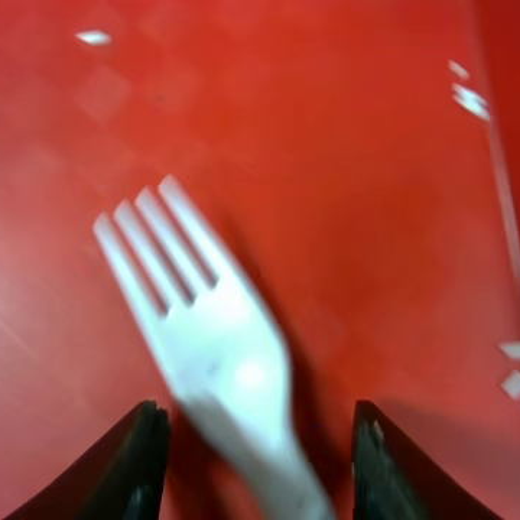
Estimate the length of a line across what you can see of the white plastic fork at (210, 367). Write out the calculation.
True size ≈ 2.6 cm
Edge pixels: (170, 388), (281, 332)
Size in the image = √((281 - 170)² + (388 - 332)²) = 124 px
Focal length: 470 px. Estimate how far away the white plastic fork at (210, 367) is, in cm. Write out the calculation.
Depth = focal length × true size / size in the image = 470 × 2.6 / 124 = 9.9 cm
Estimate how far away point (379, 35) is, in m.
0.12
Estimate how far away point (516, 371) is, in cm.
10.0
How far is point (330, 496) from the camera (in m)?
0.10
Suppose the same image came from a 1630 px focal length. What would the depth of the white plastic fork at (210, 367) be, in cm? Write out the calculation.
Depth = focal length × true size / size in the image = 1630 × 2.6 / 124 = 34.2 cm
